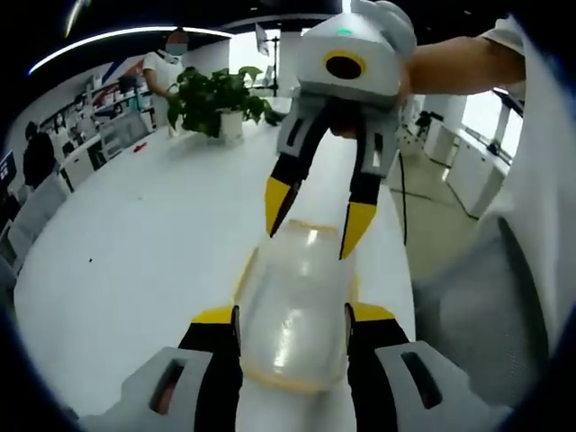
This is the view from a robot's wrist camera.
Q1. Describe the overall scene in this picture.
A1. A wide-angle view shows a bright office-like room with a large white table. A second gripper with yellow-tipped jaws, held by someone's arm, reaches over a clear container on the table. Further back there are a leafy potted plant, a person wearing a face mask, and shelves and desks.

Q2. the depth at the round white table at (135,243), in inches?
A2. 10.8 inches

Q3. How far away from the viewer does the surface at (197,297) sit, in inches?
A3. 8.7 inches

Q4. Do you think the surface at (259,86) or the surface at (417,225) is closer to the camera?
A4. The surface at (417,225)

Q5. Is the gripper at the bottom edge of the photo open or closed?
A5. It is open, with its two jaws apart on either side of the container.

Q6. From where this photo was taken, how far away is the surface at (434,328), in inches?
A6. 7.3 inches

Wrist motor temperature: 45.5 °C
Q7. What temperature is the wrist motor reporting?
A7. 45.5 °C

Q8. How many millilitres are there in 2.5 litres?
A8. 2500 millilitres

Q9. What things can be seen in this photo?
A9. A white table, a clear container with yellowish edges, gripper jaws with yellow tips, a potted plant, chairs and people are in view.

